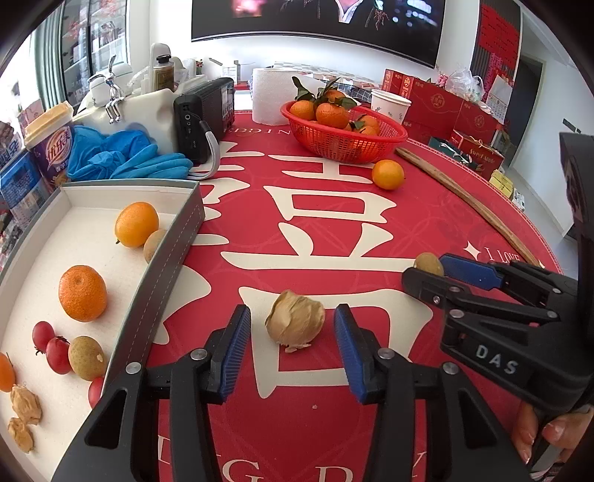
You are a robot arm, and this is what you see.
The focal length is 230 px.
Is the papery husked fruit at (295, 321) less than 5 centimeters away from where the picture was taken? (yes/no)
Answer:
No
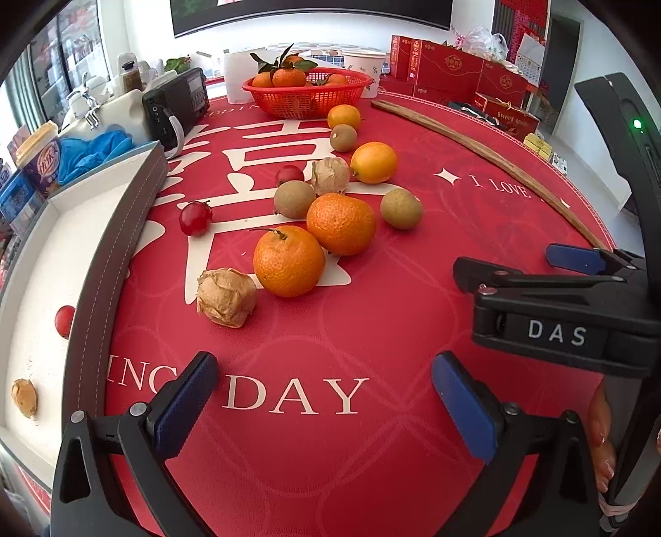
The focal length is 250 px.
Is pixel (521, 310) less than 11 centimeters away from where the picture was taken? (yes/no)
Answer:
Yes
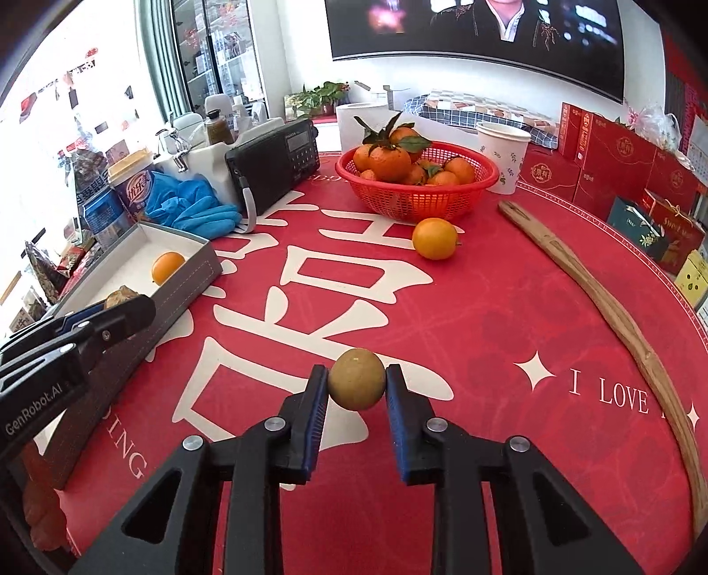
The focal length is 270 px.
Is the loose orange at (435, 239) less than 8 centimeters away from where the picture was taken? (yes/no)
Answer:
No
